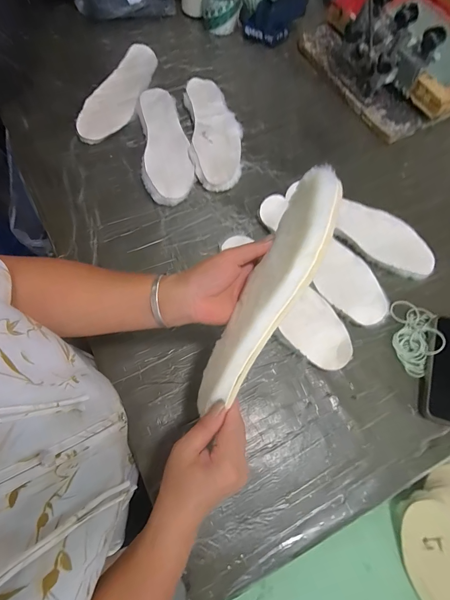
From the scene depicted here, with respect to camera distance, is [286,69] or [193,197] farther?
[286,69]

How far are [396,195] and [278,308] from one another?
473 millimetres

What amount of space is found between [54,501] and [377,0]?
0.960m

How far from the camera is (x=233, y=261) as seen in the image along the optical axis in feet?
1.045

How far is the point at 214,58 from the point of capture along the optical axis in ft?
2.384

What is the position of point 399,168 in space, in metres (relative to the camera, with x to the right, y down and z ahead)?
(0.326, -0.243, 0.617)

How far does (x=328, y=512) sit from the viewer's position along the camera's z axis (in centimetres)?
36.5

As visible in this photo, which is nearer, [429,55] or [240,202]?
[240,202]

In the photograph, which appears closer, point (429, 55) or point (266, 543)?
point (266, 543)

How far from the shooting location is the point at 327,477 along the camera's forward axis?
0.385m

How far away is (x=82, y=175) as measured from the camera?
553 millimetres

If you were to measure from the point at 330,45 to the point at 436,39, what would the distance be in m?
0.212

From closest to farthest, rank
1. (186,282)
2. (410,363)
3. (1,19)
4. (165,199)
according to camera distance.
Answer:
(186,282)
(410,363)
(165,199)
(1,19)

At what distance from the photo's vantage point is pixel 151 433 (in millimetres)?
380

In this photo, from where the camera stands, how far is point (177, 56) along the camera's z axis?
710 millimetres

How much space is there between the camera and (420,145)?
64.9 centimetres

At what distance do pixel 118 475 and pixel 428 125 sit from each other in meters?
0.842

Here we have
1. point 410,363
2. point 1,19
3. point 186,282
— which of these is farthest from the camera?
point 1,19

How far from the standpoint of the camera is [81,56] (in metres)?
0.666

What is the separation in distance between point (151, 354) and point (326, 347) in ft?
0.857

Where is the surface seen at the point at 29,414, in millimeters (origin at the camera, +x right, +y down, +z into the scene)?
(-162, 96, 218)

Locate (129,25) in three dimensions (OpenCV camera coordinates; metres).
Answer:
(-0.229, -0.630, 0.718)

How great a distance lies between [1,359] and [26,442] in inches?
2.80
